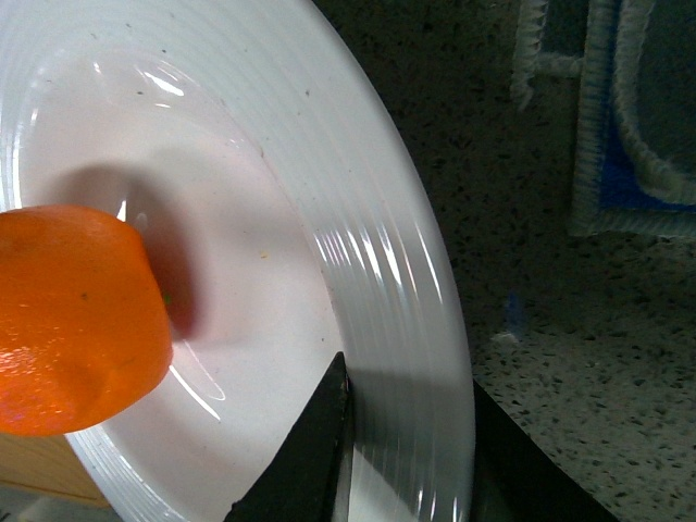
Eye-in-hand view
nearer the camera, the point at (x=59, y=398) or the point at (x=256, y=21) ... point at (x=256, y=21)
the point at (x=461, y=198) distance from viewpoint (centimeters) ... 11.7
farther object (the point at (x=58, y=270) | the point at (x=567, y=486)) ... point at (x=58, y=270)
3D distance between the point at (x=256, y=21) and the point at (x=567, y=486) (centimeters) ... 8.8
